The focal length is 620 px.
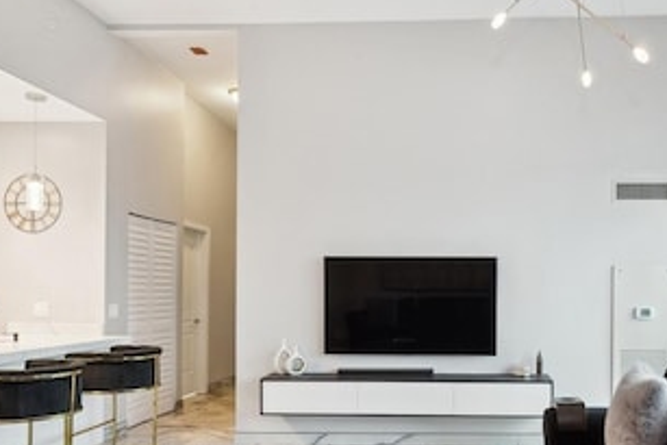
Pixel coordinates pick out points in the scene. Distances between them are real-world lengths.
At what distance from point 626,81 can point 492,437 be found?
2.96 meters

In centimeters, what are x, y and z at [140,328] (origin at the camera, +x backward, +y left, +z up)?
(-575, 166, -97)

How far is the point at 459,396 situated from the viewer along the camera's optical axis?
4.32 metres

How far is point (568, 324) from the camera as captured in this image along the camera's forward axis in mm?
4521

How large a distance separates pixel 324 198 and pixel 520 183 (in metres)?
1.55

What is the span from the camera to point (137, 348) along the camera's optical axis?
452 cm

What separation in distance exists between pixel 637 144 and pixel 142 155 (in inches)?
165

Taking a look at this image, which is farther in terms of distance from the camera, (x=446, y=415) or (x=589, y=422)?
(x=446, y=415)

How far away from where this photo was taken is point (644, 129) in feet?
15.1

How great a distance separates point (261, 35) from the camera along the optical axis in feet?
17.3

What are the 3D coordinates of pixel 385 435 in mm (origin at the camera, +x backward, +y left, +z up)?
(-4675, -416, -1669)

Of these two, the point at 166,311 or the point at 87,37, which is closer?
the point at 87,37

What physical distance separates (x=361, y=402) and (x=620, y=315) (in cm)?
209

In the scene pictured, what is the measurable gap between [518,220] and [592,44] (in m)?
1.47

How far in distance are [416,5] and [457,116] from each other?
2.79 feet

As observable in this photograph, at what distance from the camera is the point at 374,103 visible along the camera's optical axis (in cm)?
505

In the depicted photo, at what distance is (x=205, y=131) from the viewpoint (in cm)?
764

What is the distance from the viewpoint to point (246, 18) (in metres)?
5.22

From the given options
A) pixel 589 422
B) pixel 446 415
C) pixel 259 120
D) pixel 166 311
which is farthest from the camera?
pixel 166 311

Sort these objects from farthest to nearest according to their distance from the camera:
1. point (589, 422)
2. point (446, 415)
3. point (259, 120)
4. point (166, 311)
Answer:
point (166, 311) → point (259, 120) → point (446, 415) → point (589, 422)

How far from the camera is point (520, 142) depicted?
478cm

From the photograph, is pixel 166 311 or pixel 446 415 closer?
pixel 446 415

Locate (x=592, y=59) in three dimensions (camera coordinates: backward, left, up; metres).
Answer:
(-4.73, -2.03, 1.26)
